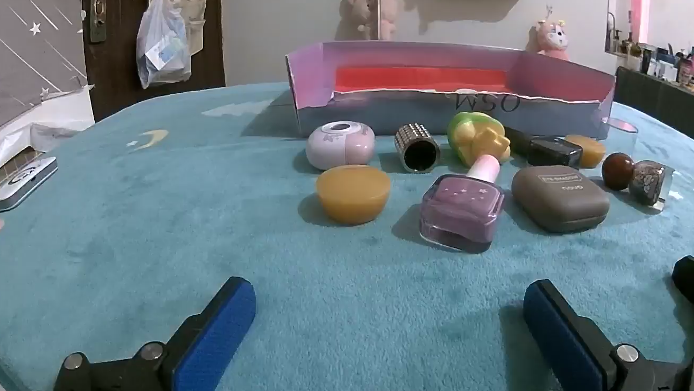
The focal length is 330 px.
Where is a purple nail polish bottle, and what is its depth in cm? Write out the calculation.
Location: (462, 214)
Edges: (426, 190), (501, 210)
Apparent size = √((501 − 426)² + (210 − 190)²) = 78 px
Real size ≈ 3.5 cm
Distance = focal length × real size / apparent size = 330 × 3.5 / 78 = 14.8 cm
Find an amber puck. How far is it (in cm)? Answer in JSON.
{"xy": [354, 194], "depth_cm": 15.2}
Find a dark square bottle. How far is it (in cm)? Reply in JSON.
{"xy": [555, 151], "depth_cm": 20.0}
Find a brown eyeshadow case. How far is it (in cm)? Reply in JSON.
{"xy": [560, 198], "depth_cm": 14.6}
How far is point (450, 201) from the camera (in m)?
0.141
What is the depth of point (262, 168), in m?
0.212
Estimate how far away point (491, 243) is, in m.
0.140
